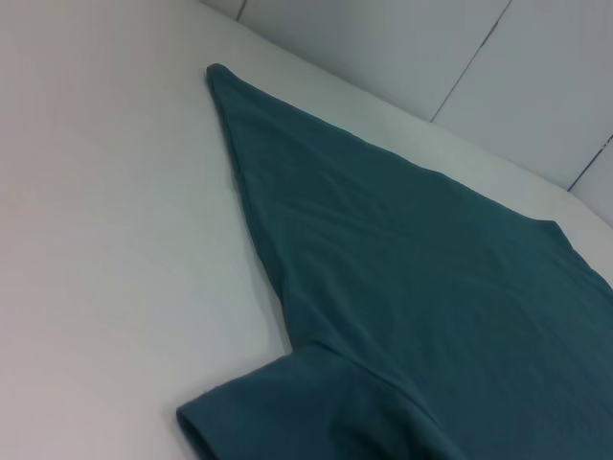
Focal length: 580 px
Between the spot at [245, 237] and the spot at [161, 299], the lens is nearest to the spot at [161, 299].
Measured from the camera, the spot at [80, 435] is 20.4 cm away.
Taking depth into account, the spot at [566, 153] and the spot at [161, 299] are 113.3 cm apart.
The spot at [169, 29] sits 69.4 cm from the camera.
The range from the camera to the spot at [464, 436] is 30.8 cm.
